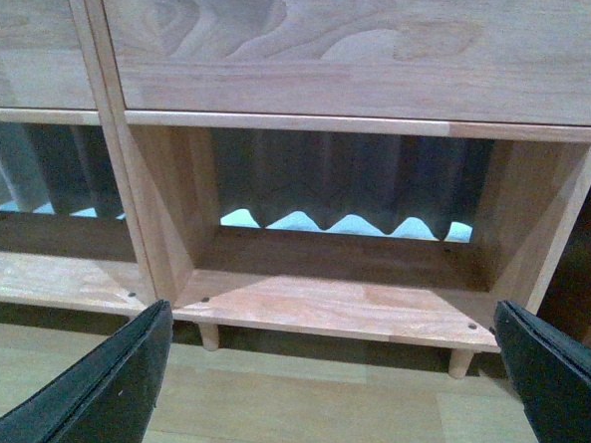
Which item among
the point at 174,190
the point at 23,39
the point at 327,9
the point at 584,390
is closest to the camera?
the point at 584,390

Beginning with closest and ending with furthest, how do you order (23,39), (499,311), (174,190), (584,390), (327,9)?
1. (584,390)
2. (499,311)
3. (327,9)
4. (23,39)
5. (174,190)

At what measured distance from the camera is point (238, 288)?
0.76 metres

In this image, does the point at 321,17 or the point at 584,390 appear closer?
the point at 584,390

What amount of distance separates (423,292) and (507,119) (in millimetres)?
391

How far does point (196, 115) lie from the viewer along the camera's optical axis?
0.48 metres

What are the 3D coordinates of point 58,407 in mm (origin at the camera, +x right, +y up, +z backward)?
(-39, -31, -64)

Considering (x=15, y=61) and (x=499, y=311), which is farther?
(x=15, y=61)

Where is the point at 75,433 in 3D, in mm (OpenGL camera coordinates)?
(-36, -35, -64)

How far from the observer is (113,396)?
74 millimetres

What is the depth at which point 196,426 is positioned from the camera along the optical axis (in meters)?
0.67

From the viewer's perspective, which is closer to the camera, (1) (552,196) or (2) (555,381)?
(2) (555,381)

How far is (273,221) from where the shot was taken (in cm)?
92.4

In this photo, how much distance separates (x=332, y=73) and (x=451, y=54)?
122mm

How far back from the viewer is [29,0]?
0.44 meters

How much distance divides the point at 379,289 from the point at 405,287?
0.165 feet

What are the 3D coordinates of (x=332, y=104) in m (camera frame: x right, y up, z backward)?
(0.041, 0.132, -0.445)

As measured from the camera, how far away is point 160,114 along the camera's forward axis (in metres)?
0.49

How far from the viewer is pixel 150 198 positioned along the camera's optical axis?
1.879 ft

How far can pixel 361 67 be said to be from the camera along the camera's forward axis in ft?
1.38

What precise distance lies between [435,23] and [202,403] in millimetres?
681

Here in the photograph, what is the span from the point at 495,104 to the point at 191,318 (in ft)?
1.87

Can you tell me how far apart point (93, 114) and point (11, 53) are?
112 mm
